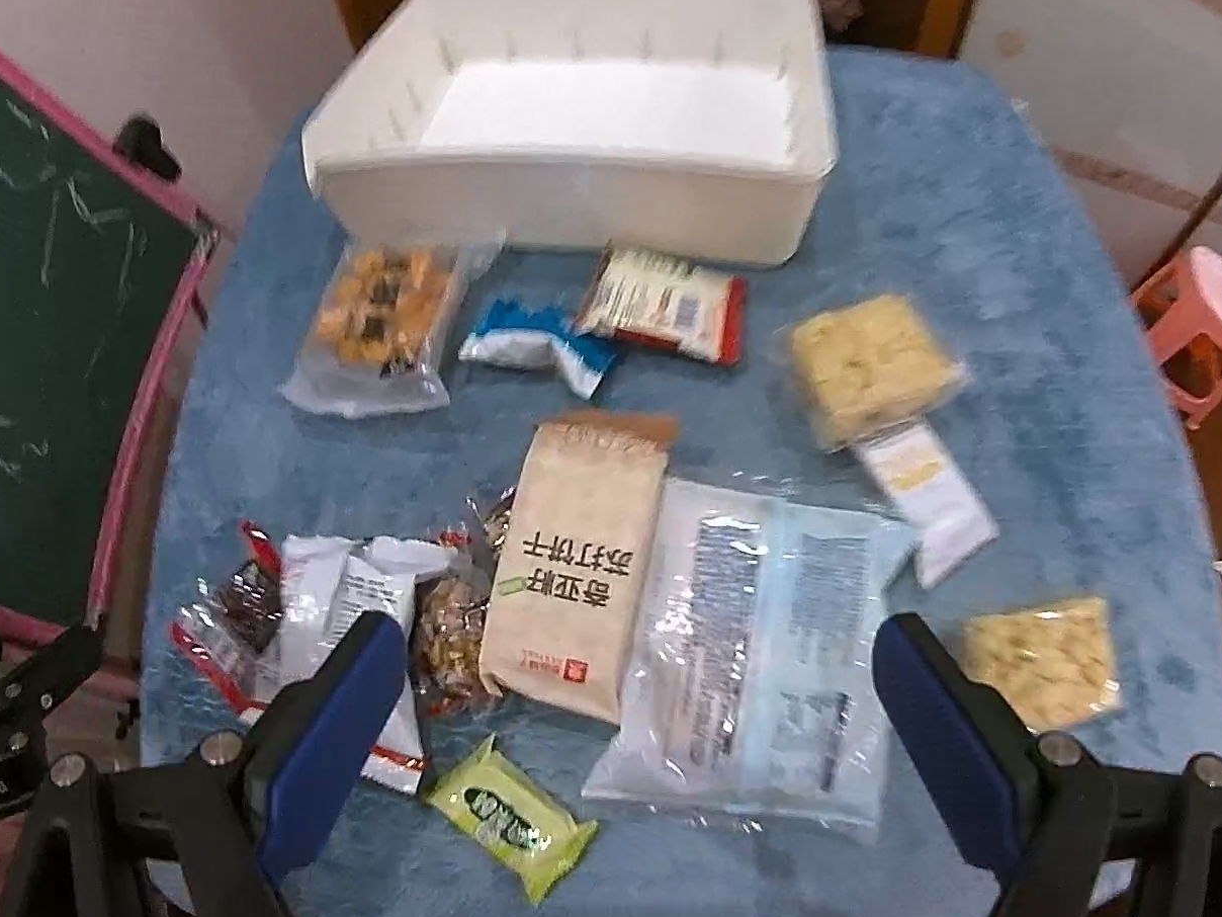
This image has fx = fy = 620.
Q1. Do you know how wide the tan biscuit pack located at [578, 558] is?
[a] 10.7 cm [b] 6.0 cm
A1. b

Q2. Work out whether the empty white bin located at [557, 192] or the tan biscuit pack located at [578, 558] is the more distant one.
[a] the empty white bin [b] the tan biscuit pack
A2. a

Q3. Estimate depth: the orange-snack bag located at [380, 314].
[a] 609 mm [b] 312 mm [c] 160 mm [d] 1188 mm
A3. b

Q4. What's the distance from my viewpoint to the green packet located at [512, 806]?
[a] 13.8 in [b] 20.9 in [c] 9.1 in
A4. c

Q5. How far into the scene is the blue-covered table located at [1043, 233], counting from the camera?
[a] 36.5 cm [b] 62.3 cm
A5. a

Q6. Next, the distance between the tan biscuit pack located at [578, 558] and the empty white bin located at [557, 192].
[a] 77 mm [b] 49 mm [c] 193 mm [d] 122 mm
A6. c

